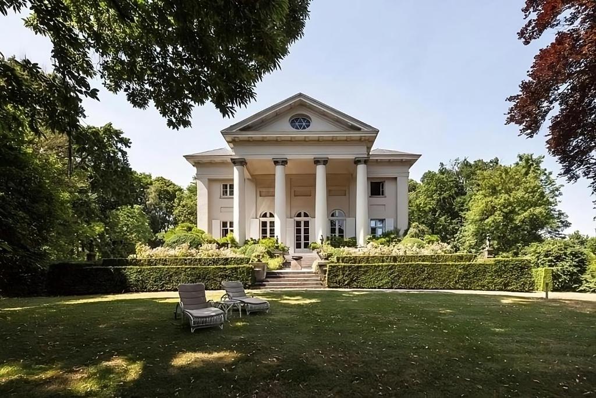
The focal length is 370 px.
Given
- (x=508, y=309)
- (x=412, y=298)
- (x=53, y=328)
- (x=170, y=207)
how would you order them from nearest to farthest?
(x=53, y=328), (x=508, y=309), (x=412, y=298), (x=170, y=207)

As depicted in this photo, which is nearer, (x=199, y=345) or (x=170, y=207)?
(x=199, y=345)

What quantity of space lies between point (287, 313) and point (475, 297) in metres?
6.79

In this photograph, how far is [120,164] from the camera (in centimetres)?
723

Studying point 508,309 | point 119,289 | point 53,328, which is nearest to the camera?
point 53,328

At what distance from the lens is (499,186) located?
3025cm

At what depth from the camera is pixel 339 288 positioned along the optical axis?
47.8 feet

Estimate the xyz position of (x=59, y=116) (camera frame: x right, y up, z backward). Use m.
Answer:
(-4.21, 1.44, -6.47)

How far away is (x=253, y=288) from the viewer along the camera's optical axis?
47.3ft

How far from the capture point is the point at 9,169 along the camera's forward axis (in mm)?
9711

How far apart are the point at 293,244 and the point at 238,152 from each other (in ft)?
23.9

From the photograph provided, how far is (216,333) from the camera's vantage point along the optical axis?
6.72 meters

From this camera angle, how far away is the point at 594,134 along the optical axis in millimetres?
7449

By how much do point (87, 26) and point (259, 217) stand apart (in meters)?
20.7

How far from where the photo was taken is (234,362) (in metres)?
5.16

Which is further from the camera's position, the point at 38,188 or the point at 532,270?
the point at 532,270

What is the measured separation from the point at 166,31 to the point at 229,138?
57.6 ft

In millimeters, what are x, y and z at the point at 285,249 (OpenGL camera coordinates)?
(-728, -2946, -21375)

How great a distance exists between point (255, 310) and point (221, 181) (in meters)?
19.6

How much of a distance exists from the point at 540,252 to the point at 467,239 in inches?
688

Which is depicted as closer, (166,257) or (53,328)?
(53,328)

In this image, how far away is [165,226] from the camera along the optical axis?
49.3m

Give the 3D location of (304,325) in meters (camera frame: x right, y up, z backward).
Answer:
(0.13, -2.55, -7.41)
